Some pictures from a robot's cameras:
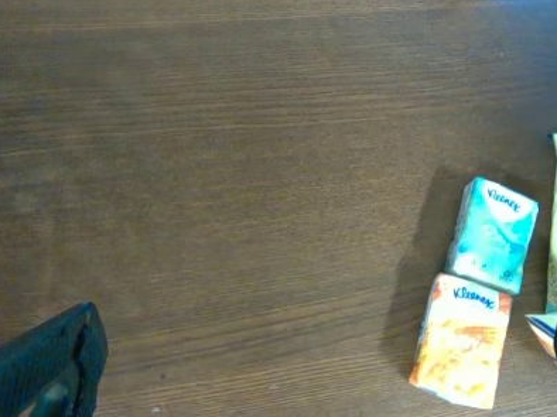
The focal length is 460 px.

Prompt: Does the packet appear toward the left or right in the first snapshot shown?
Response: right

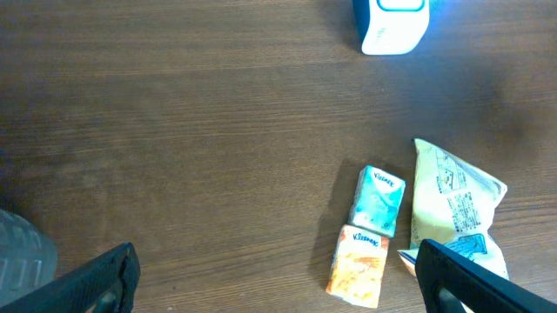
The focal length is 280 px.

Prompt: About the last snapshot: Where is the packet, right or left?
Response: right

